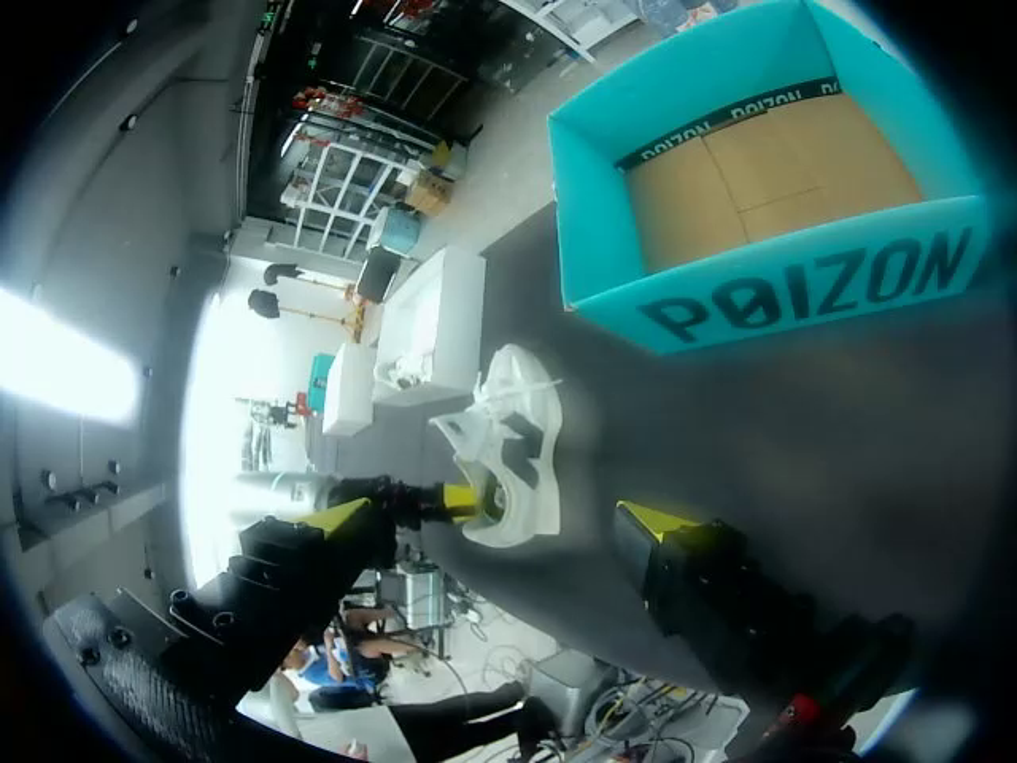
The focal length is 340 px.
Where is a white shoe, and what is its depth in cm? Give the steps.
Position in the image: (502, 437)
Edge pixels: (486, 376), (533, 534)
Size in the image = √((533 - 486)² + (534 - 376)²) = 165 px
True size ≈ 22.7 cm
Depth = focal length × true size / size in the image = 340 × 22.7 / 165 = 46.8 cm
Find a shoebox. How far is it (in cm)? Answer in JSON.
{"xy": [429, 194], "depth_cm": 286.6}
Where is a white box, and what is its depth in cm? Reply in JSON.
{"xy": [418, 310], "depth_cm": 88.7}
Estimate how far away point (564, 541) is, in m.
0.408
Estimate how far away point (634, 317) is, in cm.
25.3
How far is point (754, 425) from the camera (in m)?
0.246
